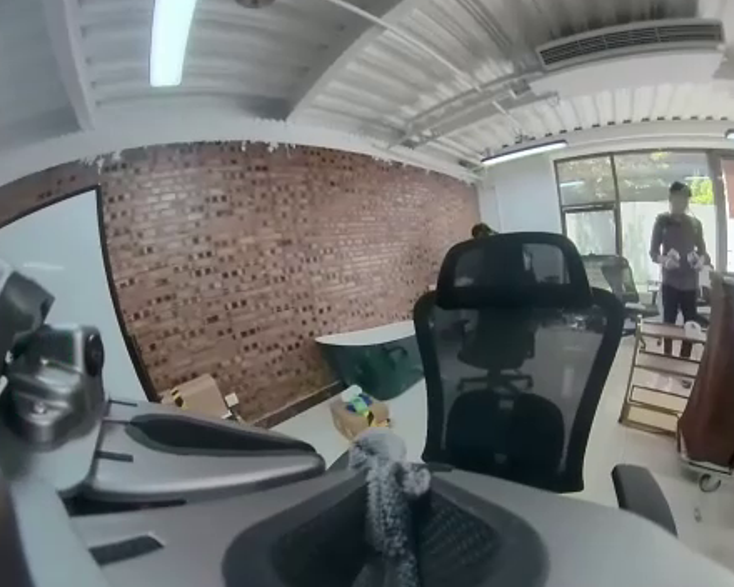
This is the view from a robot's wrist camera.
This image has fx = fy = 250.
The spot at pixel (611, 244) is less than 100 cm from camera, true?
no

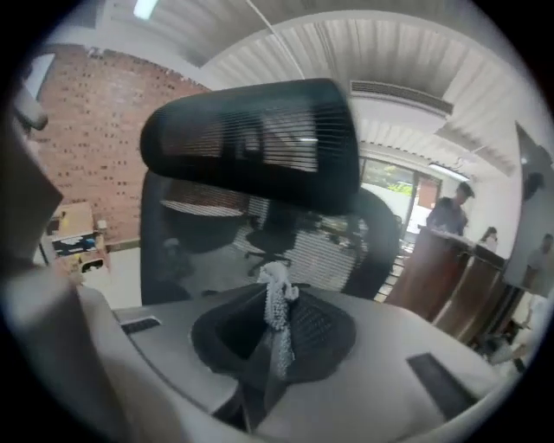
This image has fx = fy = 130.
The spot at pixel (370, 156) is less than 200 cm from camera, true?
no

